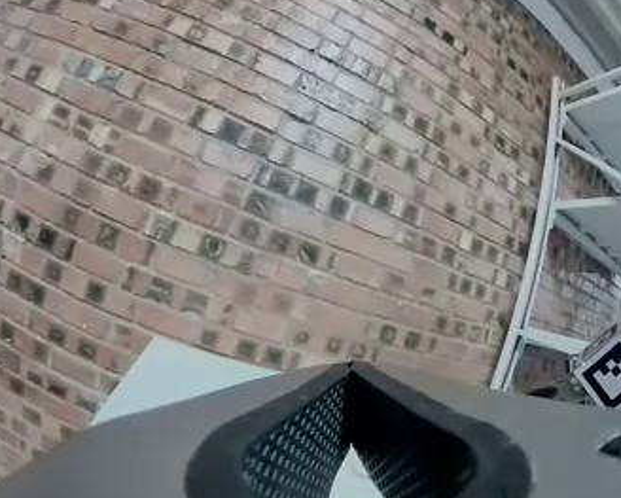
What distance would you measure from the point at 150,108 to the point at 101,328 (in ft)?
1.583

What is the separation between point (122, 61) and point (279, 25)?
1.283 feet

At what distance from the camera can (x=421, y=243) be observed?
0.713 metres

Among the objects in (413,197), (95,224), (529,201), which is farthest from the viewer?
(529,201)

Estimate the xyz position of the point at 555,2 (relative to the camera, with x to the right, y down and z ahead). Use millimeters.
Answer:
(1247, -1271, 818)

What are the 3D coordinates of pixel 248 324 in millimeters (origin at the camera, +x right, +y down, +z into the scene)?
(-136, 166, 628)

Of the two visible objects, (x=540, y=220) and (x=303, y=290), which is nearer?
(x=303, y=290)

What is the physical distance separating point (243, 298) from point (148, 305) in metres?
0.202

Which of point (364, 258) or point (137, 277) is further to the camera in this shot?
point (364, 258)

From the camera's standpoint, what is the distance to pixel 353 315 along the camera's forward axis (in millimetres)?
680

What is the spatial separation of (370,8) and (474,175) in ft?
1.957

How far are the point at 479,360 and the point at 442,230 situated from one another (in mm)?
448

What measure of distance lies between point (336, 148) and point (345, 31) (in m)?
0.349

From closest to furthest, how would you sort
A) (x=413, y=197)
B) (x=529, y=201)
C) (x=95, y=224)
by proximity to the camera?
1. (x=95, y=224)
2. (x=413, y=197)
3. (x=529, y=201)

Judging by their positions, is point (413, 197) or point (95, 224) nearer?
point (95, 224)

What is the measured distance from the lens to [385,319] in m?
0.701

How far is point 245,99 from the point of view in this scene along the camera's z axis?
0.597 meters

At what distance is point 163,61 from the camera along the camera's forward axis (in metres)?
0.550

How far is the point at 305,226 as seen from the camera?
64.5 cm

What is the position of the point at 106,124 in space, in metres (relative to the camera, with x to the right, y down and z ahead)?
(-0.455, -0.256, 0.535)

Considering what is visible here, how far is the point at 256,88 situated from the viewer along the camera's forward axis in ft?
1.971

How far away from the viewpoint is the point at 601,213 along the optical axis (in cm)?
62.1

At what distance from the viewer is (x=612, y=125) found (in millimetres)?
674
